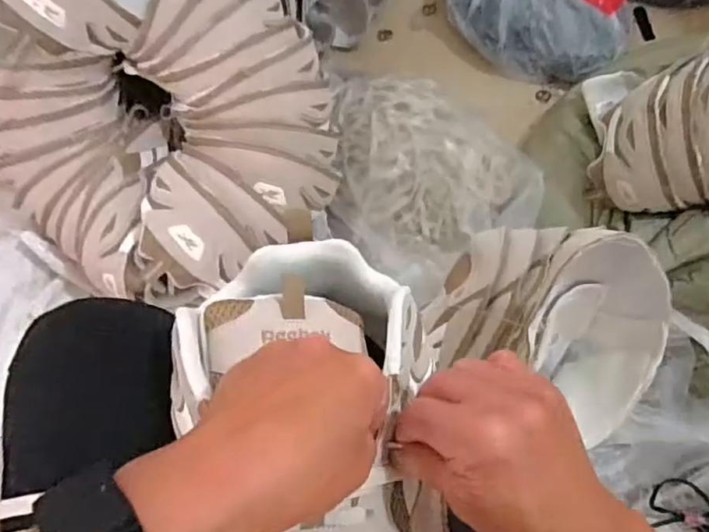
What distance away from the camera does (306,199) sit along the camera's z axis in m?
0.67

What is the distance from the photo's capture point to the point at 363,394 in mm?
235

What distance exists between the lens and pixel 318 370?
23.1 cm

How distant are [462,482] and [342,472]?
59 millimetres

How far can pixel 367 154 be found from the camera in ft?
2.55

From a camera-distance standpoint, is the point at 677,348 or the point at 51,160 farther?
the point at 51,160

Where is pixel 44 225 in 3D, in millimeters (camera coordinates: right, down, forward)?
(-336, -41, 730)

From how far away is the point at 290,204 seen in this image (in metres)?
0.65

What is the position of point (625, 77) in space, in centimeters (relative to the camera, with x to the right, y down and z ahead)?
(33.0, -22.5, 71.5)

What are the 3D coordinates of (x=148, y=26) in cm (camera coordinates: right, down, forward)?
(-19.9, -23.7, 65.8)

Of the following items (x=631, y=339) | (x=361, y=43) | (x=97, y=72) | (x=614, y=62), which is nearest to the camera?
(x=631, y=339)

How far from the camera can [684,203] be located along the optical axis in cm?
63.2

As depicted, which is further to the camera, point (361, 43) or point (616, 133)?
point (361, 43)

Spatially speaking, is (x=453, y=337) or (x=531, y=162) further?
(x=531, y=162)

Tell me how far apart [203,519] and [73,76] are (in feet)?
2.13

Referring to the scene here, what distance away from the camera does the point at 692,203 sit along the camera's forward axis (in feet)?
2.06

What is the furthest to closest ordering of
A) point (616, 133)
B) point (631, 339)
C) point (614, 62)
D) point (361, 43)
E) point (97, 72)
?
point (361, 43), point (614, 62), point (97, 72), point (616, 133), point (631, 339)

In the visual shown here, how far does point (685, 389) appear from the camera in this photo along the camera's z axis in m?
0.60

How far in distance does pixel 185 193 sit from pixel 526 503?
1.539ft

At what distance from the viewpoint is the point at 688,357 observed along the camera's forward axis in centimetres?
59.6

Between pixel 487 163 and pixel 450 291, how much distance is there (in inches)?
9.08

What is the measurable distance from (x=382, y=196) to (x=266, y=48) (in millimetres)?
206

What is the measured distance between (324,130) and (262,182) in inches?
4.39
